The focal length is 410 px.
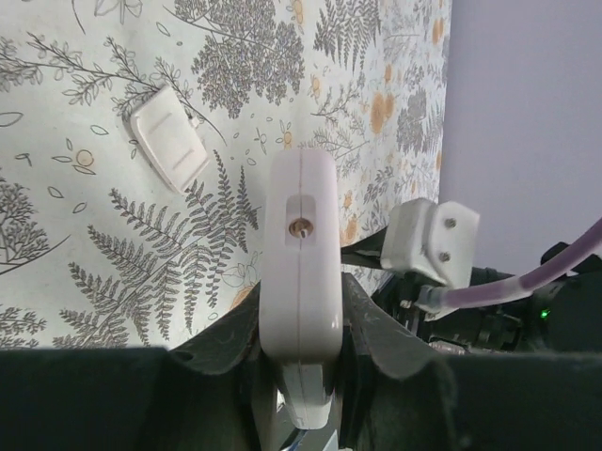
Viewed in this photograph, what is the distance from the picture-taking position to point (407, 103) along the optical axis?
22.25 inches

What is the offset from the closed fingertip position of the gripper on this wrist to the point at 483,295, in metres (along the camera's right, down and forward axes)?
(0.079, 0.012, 0.031)

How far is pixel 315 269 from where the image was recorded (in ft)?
0.272

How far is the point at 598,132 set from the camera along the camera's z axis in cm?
67.6

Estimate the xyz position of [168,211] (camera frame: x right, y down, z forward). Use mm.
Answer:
(-71, -7, 221)

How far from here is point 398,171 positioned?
56.8 centimetres

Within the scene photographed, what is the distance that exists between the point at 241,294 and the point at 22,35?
0.623ft

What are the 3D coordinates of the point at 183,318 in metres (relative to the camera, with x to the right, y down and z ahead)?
(-0.069, 0.055, 0.241)

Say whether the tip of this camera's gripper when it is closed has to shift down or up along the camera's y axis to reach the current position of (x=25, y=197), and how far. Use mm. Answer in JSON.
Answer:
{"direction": "up", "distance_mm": 31}

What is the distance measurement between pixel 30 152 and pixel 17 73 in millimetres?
28

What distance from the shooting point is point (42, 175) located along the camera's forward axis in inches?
6.43

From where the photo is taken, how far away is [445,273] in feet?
0.694

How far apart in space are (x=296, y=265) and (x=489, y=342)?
239mm

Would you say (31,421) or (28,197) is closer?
(31,421)

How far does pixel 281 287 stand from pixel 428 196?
71.7cm

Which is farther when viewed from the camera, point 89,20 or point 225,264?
point 225,264

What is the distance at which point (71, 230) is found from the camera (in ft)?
0.577

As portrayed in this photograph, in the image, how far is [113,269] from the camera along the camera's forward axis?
0.196 m

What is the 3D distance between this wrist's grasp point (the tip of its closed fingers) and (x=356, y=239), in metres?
0.321

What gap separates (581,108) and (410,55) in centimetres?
36.6

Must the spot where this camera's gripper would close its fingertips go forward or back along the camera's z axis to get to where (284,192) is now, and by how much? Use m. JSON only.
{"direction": "back", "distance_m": 0.056}

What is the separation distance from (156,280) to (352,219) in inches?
10.41

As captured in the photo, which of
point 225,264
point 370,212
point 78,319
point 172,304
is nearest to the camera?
point 78,319

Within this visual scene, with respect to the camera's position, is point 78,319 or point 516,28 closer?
point 78,319

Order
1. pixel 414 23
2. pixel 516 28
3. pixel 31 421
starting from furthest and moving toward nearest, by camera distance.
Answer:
pixel 516 28
pixel 414 23
pixel 31 421

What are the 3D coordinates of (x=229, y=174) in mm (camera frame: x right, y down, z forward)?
(-45, -33, 260)

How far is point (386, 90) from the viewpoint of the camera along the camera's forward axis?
1.587ft
